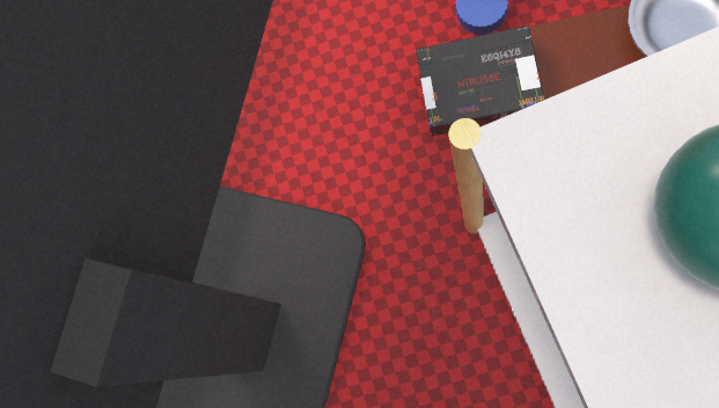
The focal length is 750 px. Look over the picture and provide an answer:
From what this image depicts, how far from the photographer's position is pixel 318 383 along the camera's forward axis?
1.944 feet

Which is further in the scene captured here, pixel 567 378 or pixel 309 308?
pixel 309 308

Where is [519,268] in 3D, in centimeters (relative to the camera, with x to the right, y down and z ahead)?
(12.0, 4.8, 57.5)

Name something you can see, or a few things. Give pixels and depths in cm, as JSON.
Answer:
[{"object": "box", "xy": [479, 78], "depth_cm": 59.6}, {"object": "cap", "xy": [482, 6], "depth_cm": 62.2}, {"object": "bowl", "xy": [683, 5], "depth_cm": 60.5}]

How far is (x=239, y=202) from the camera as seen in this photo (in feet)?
2.07

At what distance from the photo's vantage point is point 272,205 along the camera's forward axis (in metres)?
0.63

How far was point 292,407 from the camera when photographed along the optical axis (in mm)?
592

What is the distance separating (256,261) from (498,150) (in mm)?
319

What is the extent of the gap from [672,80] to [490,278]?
0.929 feet

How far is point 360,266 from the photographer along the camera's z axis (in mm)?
609

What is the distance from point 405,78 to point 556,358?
25.5 centimetres

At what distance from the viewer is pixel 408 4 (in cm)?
65.0

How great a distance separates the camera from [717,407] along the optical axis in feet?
1.02

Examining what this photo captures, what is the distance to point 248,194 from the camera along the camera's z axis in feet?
2.07

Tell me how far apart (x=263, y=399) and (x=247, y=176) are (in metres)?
0.19

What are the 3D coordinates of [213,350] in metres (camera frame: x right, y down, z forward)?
(-0.094, 0.094, 0.479)
